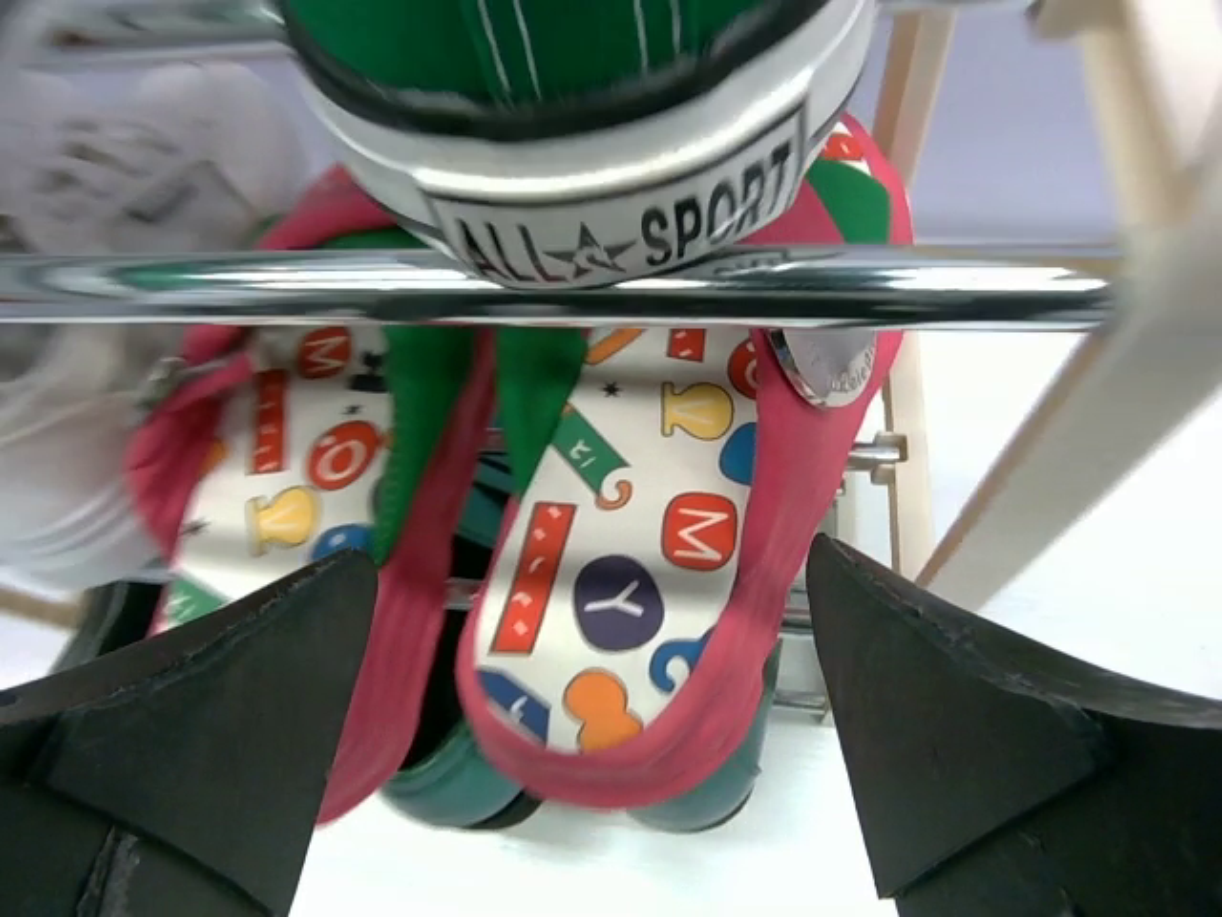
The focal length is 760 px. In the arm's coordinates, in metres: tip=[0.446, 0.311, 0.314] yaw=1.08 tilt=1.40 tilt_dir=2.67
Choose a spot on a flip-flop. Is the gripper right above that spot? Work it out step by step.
Flip-flop: pixel (646, 562)
Where the gripper would land: (628, 639)
Offset right in the picture ≈ 0.006 m
Offset up in the picture ≈ 0.021 m
Picture right, in the arm's axes = (cos(yaw), sin(yaw)) = (cos(1.08), sin(1.08)) = (0.471, 0.882)
Picture up, in the arm's axes = (-sin(yaw), cos(yaw)) = (-0.882, 0.471)
Move = offset right · picture right + offset up · picture up = 0.006 · (0.471, 0.882) + 0.021 · (-0.882, 0.471) = (-0.016, 0.015) m
New position = tip + move = (0.446, 0.311) + (-0.016, 0.015) = (0.430, 0.326) m
Length of the move = √((-0.016)² + 0.015²) = 0.022 m
Lined up (within 0.02 m)? 0.022 ≥ 0.02, so no
